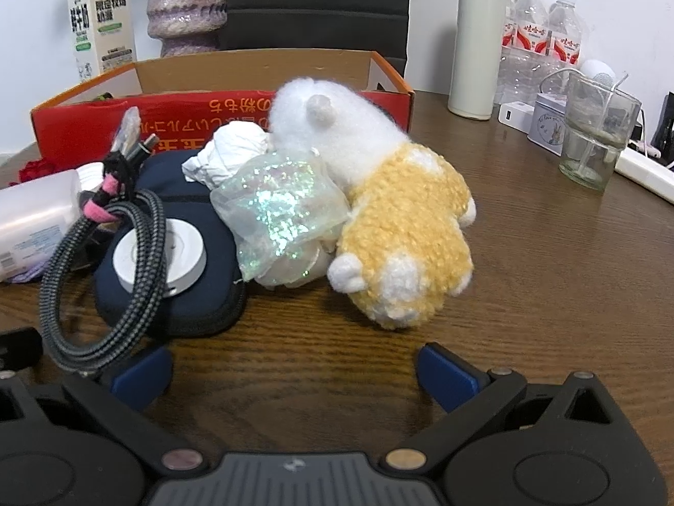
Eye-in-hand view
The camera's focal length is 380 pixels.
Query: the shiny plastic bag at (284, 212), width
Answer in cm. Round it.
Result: Close to 5 cm.
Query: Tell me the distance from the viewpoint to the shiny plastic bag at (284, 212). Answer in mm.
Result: That's 147 mm.
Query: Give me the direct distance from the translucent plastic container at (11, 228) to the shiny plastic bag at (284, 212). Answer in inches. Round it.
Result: About 6 in apart.
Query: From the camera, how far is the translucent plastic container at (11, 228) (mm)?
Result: 173 mm.
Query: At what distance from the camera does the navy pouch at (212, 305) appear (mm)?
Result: Looks like 155 mm.
